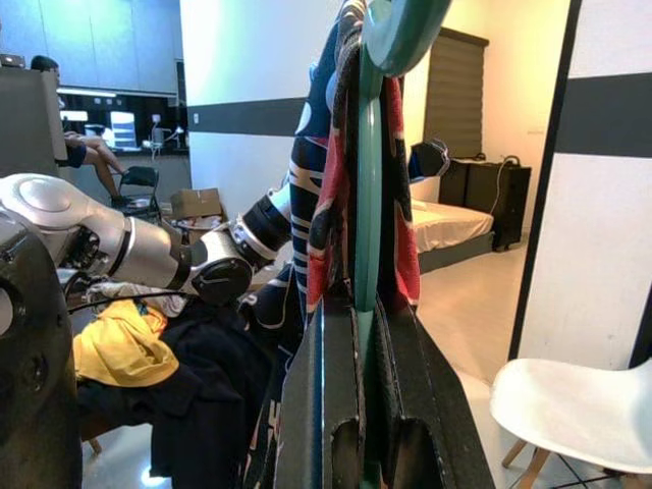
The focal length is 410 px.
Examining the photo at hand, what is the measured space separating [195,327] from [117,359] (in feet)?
0.511

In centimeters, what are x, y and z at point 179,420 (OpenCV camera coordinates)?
(-22.6, 29.4, 65.6)

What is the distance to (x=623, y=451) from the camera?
0.855 m

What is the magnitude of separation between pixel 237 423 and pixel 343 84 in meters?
0.751

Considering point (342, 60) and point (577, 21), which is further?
point (577, 21)

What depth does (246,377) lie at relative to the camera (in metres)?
0.770

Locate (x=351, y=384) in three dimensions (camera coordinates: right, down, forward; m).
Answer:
(0.005, 0.024, 0.067)

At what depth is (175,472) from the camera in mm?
665

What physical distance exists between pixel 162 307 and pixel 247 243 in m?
0.378

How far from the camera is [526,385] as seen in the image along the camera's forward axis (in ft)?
3.378

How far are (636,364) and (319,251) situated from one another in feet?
4.354

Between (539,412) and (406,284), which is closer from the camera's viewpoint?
(406,284)

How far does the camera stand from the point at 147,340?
0.657 m

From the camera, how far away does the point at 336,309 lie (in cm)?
8.0

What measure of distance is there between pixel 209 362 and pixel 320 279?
2.268ft

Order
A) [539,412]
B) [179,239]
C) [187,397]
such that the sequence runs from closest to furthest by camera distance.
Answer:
[179,239] → [187,397] → [539,412]

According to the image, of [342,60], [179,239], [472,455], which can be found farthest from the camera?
[179,239]

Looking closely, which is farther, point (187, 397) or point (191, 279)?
point (187, 397)

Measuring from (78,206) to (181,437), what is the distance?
464 mm

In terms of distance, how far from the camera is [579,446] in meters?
0.858

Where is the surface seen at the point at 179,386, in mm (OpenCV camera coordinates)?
(-221, 234, 641)

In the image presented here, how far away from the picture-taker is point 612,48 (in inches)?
41.15

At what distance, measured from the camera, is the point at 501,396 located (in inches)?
39.06
